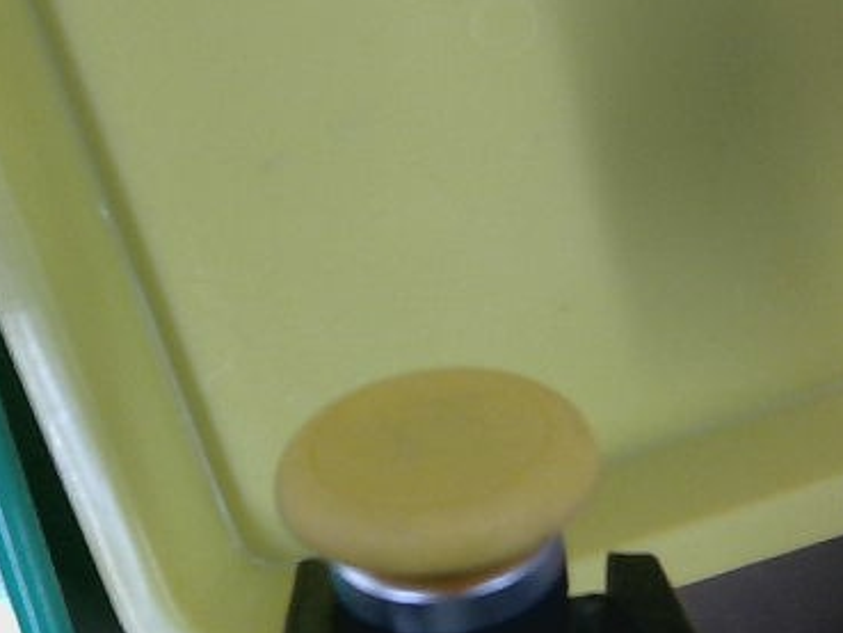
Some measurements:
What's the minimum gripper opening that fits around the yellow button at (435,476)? 4.2 cm
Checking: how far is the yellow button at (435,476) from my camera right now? 13.5 cm
